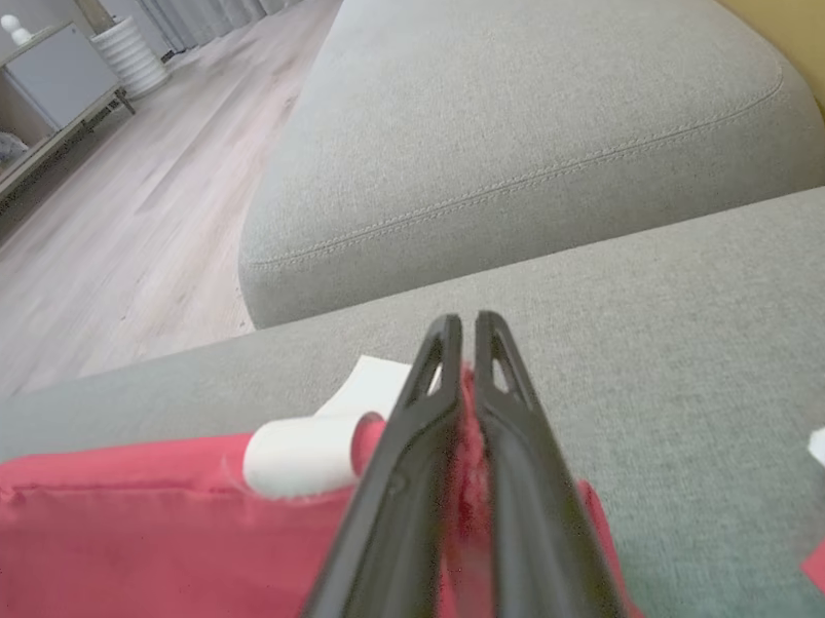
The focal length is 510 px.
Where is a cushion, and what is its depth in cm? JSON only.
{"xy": [547, 108], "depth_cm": 43.4}
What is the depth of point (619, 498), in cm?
17.4
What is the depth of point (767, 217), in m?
0.27
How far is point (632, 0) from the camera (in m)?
0.52
